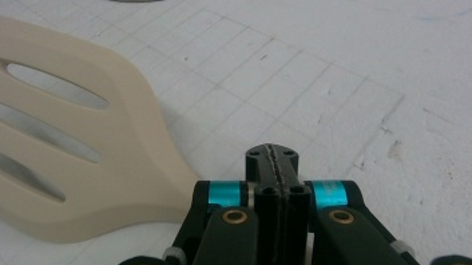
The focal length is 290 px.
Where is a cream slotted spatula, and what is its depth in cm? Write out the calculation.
Position in the image: (82, 196)
Edges: (76, 39), (76, 240)
Size in the image = 240 − 39 = 201 px
Actual size ≈ 7.5 cm
Depth = focal length × actual size ÷ size in the image = 290 × 7.5 ÷ 201 = 10.8 cm
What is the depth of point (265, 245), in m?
0.076
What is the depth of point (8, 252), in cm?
11.4
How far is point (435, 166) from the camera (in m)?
0.118
